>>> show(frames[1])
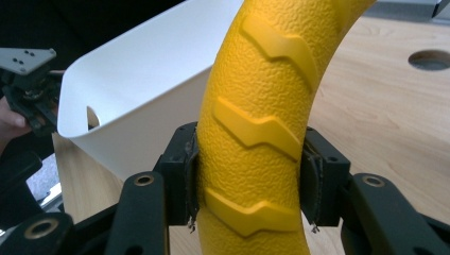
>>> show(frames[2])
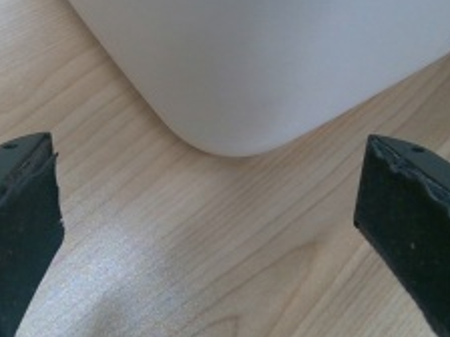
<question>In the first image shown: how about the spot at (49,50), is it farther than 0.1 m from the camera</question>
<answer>yes</answer>
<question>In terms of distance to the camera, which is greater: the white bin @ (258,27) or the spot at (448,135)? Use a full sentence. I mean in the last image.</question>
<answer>Of the two, the white bin @ (258,27) and the spot at (448,135), the farther is the spot at (448,135).</answer>
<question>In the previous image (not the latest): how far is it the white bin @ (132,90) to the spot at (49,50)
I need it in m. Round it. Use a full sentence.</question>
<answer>A straight line from the white bin @ (132,90) to the spot at (49,50) would be 0.13 m long.</answer>
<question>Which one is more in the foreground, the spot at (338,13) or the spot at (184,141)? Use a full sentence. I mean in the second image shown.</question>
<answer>Checking the spot at (338,13) against the spot at (184,141), the one with less depth is the spot at (338,13).</answer>
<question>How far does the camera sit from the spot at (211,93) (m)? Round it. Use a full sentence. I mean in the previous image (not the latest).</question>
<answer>Relative to the camera, the spot at (211,93) sits at a depth of 0.07 m.</answer>
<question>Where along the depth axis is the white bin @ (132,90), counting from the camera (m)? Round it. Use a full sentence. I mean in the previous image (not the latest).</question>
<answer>The white bin @ (132,90) sits 0.34 m from the camera.</answer>
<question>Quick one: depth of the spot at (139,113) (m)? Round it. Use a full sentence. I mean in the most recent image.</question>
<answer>The spot at (139,113) is at a depth of 0.18 m.</answer>
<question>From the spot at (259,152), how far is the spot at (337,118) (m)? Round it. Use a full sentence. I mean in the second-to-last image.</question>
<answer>The spot at (259,152) and the spot at (337,118) are 0.26 m apart.</answer>
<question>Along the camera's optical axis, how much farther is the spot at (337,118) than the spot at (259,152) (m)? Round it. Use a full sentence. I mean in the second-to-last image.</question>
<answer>The spot at (337,118) is more remote from the camera than the spot at (259,152) by 0.23 m.</answer>
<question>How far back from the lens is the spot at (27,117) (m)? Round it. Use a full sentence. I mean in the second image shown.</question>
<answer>The camera is separated from the spot at (27,117) by 0.17 m.</answer>
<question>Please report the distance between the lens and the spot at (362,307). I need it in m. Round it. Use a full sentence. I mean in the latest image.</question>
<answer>The z-distance from the camera to the spot at (362,307) is 0.15 m.</answer>
